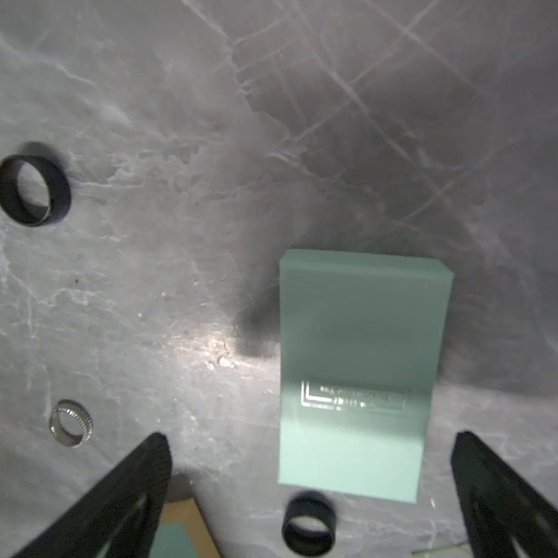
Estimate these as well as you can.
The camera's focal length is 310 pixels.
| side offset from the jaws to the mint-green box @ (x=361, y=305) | 17 millimeters right |
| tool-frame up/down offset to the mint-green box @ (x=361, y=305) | 38 millimeters up |
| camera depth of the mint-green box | 94 millimeters |
